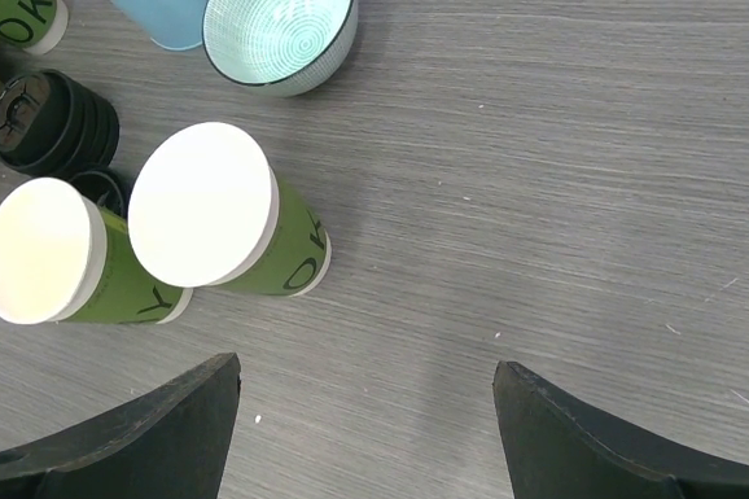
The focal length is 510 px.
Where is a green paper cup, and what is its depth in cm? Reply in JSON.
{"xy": [58, 262], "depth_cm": 28.8}
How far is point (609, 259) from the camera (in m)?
0.296
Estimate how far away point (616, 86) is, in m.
0.310
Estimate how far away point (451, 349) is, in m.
0.318
